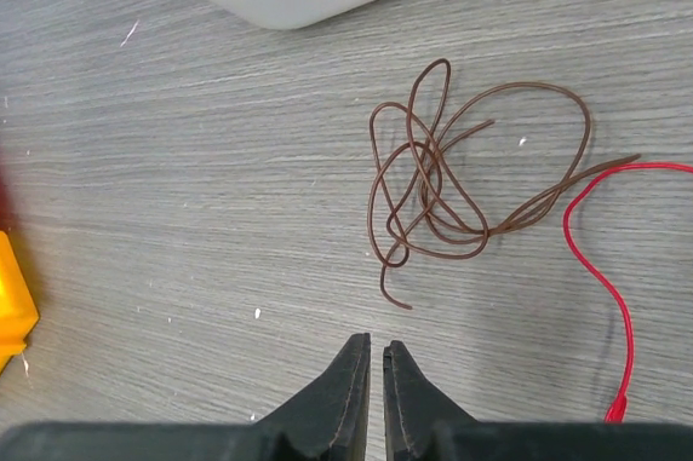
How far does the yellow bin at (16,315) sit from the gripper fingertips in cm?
36.2 cm.

